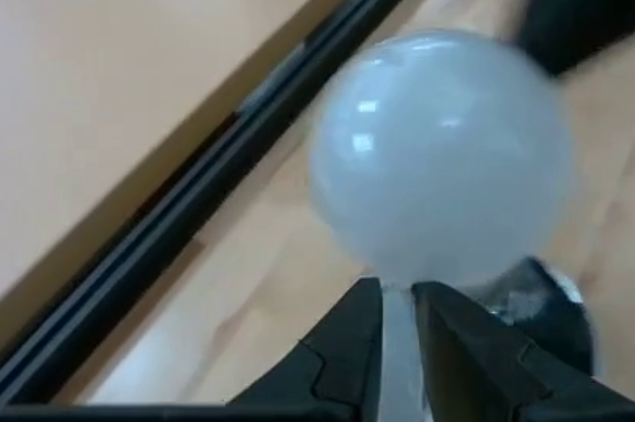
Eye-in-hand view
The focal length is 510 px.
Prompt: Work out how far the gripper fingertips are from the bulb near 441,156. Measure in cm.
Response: 3 centimetres

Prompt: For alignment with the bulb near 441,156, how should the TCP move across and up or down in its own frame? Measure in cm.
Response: 1 centimetre right, 3 centimetres up

